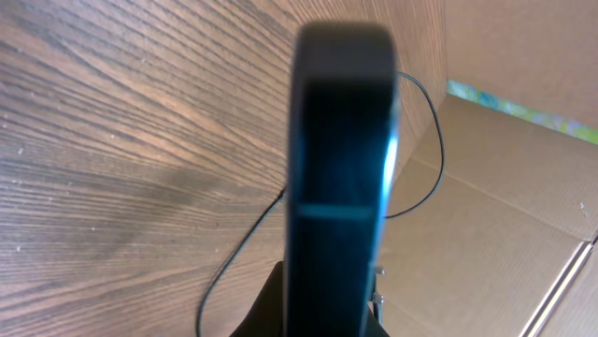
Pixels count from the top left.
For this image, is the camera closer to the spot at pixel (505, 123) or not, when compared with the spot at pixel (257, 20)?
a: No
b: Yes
a
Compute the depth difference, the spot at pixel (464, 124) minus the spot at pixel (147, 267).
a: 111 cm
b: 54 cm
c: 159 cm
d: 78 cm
b
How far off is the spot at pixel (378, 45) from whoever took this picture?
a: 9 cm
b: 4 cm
b
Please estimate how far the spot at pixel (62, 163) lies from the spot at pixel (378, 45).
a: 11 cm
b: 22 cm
b
